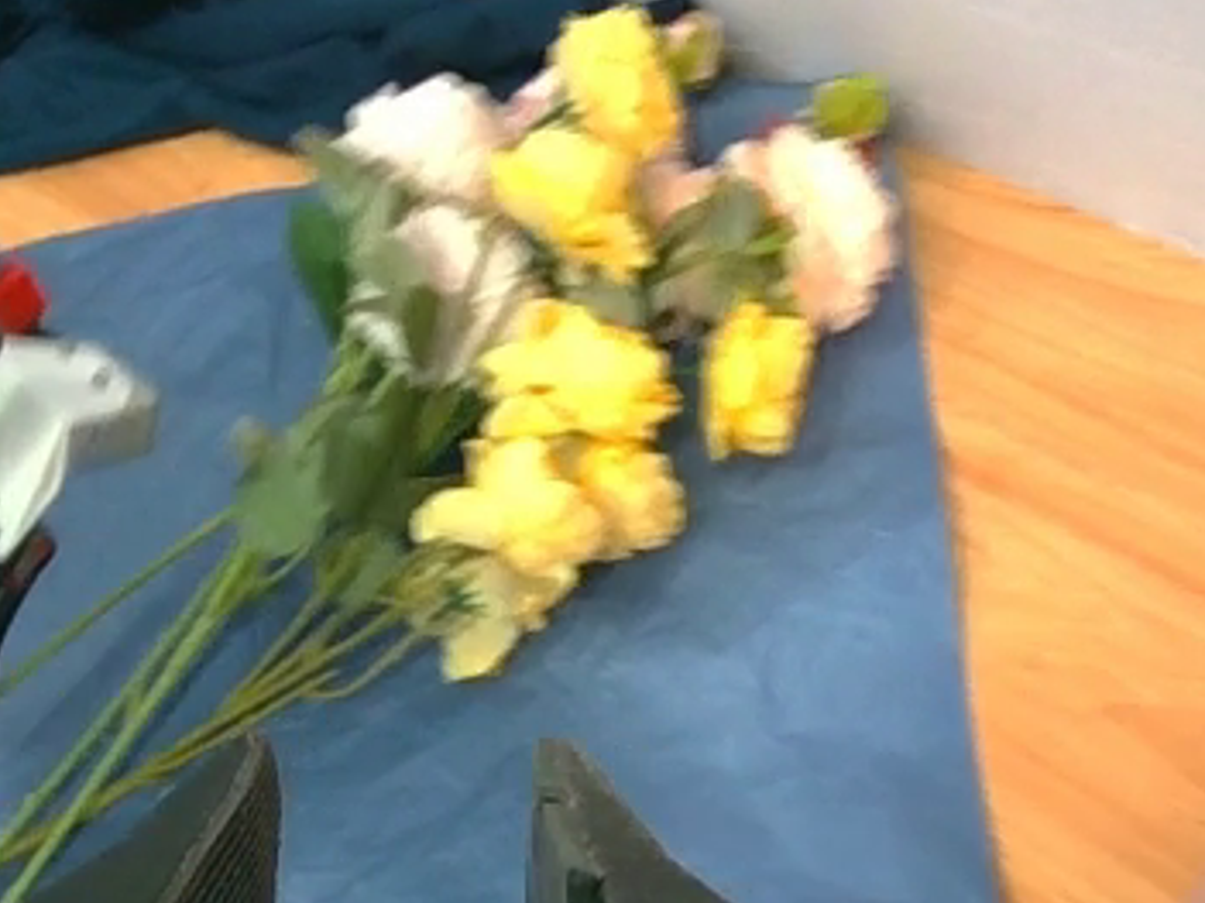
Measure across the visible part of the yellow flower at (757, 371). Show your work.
Real span ≈ 5.1 cm
Edge pixels: (751, 450), (762, 307)
Apparent span = √((762 - 751)² + (450 - 307)²) = 143 px
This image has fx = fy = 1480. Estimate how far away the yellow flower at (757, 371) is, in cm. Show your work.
Distance from the camera = focal length × real span / apparent span = 1480 × 5.1 / 143 = 52.8 cm
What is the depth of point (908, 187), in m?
0.590
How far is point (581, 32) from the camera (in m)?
0.531
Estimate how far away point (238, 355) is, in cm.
66.6
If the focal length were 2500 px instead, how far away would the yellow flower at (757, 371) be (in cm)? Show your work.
Distance from the camera = focal length × real span / apparent span = 2500 × 5.1 / 143 = 89.2 cm
